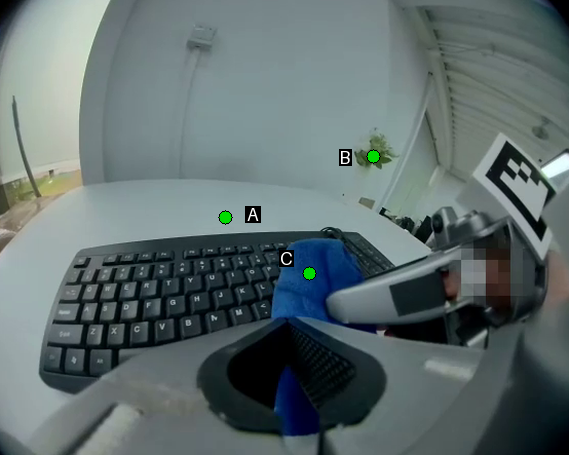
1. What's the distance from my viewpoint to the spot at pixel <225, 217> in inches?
10.9
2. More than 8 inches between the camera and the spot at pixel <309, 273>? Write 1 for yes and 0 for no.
0
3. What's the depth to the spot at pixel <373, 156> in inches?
19.7
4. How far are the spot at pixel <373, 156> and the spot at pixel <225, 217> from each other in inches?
21.5
